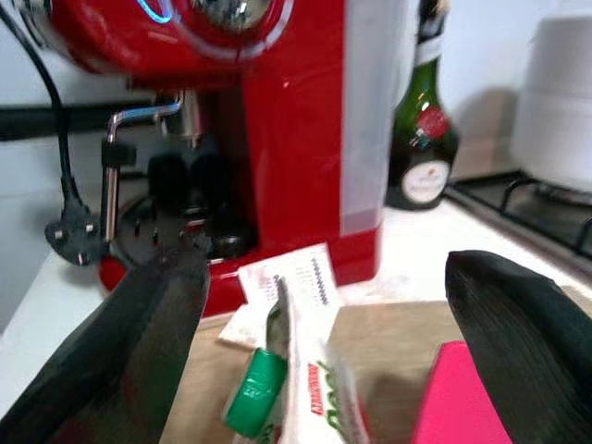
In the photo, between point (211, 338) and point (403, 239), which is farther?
point (403, 239)

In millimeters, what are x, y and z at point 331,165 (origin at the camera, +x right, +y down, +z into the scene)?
(23, -46, 281)

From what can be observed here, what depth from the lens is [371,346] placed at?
10.36 inches

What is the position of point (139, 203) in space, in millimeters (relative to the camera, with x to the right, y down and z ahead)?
(-176, -26, 409)

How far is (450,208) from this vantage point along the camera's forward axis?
1.544 ft

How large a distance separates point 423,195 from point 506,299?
39.3cm

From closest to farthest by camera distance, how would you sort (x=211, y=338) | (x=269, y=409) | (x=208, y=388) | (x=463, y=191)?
(x=269, y=409) < (x=208, y=388) < (x=211, y=338) < (x=463, y=191)

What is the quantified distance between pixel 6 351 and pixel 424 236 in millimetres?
392

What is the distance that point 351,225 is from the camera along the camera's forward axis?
1.022 feet

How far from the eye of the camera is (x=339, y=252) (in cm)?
31.7

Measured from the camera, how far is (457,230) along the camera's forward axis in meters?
0.426

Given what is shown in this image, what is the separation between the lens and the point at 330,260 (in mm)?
316

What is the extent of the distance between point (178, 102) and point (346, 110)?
126 mm

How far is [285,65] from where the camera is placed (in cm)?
23.8

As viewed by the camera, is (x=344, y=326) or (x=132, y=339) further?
(x=344, y=326)

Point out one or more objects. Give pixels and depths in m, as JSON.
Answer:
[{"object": "carton", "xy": [302, 401], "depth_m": 0.124}, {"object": "red coffee machine", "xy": [277, 119], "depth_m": 0.255}, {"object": "green screw cap", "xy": [251, 392], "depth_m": 0.135}]

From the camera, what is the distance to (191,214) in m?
0.377
